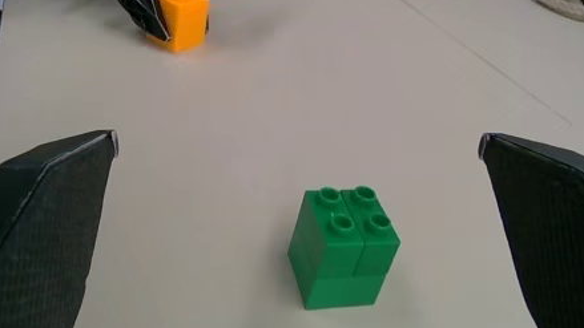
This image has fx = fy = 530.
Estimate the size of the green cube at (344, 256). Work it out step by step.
Actual size ≈ 4.7 cm
Edges: (339, 189), (349, 305)
Size in pixels = √((349 − 339)² + (305 − 189)²) = 116 px
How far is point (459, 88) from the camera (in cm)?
40.2
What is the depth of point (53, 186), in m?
0.074
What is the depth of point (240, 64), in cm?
37.2
